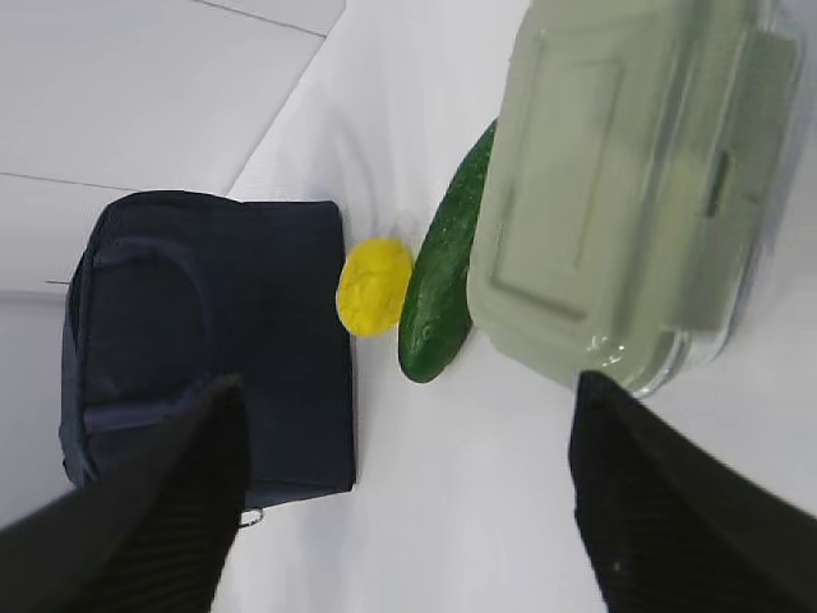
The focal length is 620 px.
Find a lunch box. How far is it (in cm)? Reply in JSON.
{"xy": [613, 179], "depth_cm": 19.5}
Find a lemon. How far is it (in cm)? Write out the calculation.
Position in the image: (373, 287)
Edges: (360, 336), (385, 238)
Apparent span = sqrt((385 - 360)**2 + (336 - 238)**2) = 101 px
Real span ~ 6.7 cm
Depth = focal length * real span / apparent span = 620 * 6.7 / 101 = 41.1 cm
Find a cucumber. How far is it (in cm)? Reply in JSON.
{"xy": [441, 273], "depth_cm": 32.1}
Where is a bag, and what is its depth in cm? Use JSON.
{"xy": [203, 333], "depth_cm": 39.2}
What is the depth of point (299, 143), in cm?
64.9
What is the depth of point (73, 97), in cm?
66.9
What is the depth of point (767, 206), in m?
0.213
